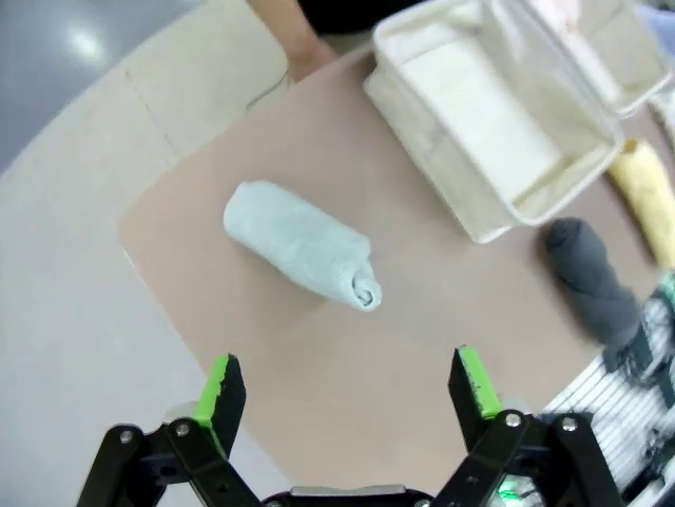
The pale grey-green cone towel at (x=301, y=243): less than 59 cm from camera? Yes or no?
yes
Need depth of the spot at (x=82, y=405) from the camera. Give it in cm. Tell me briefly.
It's about 132.2 cm away.
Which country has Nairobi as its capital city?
Nairobi is the capital city of Kenya.
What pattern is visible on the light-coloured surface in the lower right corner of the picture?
It has a pattern of dark lines on a pale background.
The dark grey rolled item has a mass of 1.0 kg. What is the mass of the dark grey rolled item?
1.0 kg
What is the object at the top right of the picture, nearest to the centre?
It is an open, white fabric-lined basket.
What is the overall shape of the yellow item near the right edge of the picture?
Cylindrical
